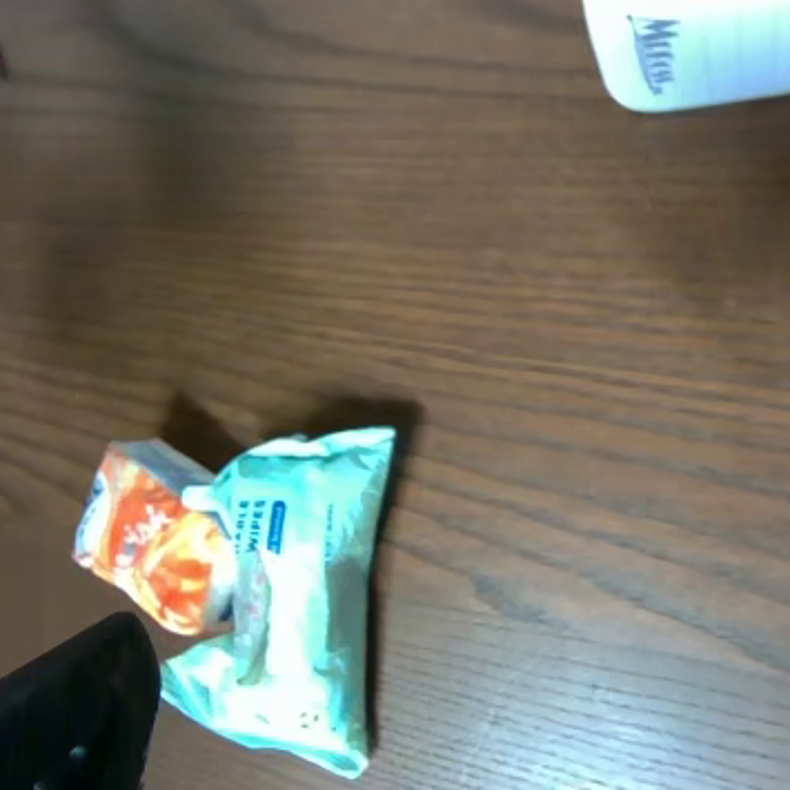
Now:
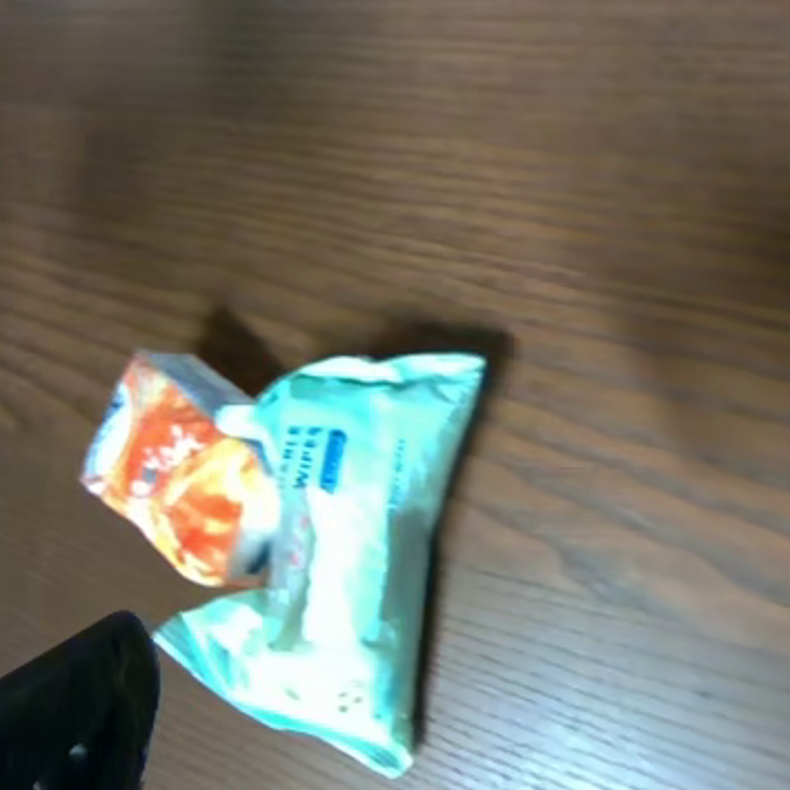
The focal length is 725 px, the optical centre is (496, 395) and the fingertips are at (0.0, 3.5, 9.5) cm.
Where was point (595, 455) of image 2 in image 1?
[494, 499]
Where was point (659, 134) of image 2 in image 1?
[524, 230]
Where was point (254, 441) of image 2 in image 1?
[214, 513]
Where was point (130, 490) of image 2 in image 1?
[114, 562]
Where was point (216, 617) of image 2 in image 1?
[196, 661]
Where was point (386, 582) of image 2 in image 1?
[329, 621]
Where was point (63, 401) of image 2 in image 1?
[49, 483]
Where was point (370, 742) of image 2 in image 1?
[331, 751]
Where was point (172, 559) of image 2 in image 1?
[155, 616]
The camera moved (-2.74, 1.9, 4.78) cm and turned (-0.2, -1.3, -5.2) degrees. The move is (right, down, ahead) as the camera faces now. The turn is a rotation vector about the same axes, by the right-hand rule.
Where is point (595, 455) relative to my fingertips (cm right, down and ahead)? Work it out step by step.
Match in image 1: (494, 499)
Lens distortion: small
With the camera's turn undone = (494, 499) rotated by (0.2, 1.3, 5.2) degrees = (501, 497)
Shift in x = 501 - 595 = -94 px
Pixels from centre = 501 - 496 = 5 px
Depth = (focal length × move right - pixels from centre × move ahead) / shift = (725 × (-2.74) - 5 × 4.78) / (-94) = (-1986.5 - 23.9) / (-94) = -2010.4 / (-94) = 21.4 cm
Right of the camera = (x - centre x) × depth / focal length = (595 - 496) × 21.4 / 725 = 2.9 cm
Down from the camera = (y - centre y) × depth / focal length = (455 - 395) × 21.4 / 725 = 1.8 cm
Offset = (right, down, depth) - fingertips = (2.9, 1.8, 21.4) - (0.0, 3.5, 9.5) = (2.9, -1.7, 11.9) cm
Between the fingers? no
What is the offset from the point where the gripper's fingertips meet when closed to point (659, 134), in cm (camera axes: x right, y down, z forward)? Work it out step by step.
Match in image 1: (524, 230)
Lens distortion: small
With the camera's turn undone = (524, 230) rotated by (0.2, 1.3, 5.2) degrees = (555, 231)
Shift in x = 555 - 659 = -104 px
Pixels from centre = 555 - 496 = 59 px
Depth = (focal length × move right - pixels from centre × move ahead) / shift = (725 × (-2.74) - 59 × 4.78) / (-104) = (-1986.5 - 282.02) / (-104) = -2268.52 / (-104) = 21.8 cm
Right of the camera = (x - centre x) × depth / focal length = (659 - 496) × 21.8 / 725 = 4.9 cm
Down from the camera = (y - centre y) × depth / focal length = (134 - 395) × 21.8 / 725 = -7.8 cm
Offset = (right, down, depth) - fingertips = (4.9, -7.8, 21.8) - (0.0, 3.5, 9.5) = (4.9, -11.3, 12.3) cm
Between the fingers? no
